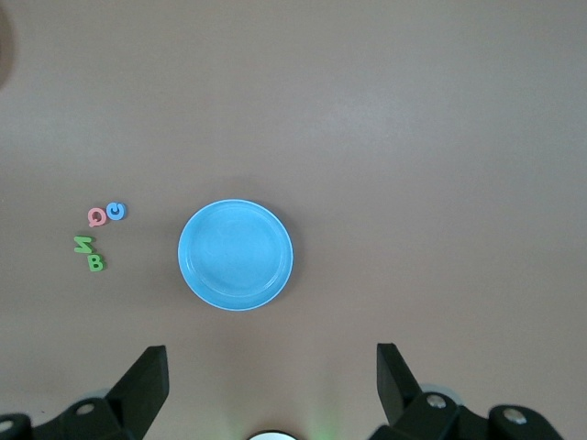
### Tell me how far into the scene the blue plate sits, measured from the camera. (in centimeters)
The blue plate sits about 63.1 centimetres away.

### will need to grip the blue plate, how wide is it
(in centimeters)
19.7 centimetres, roughly.

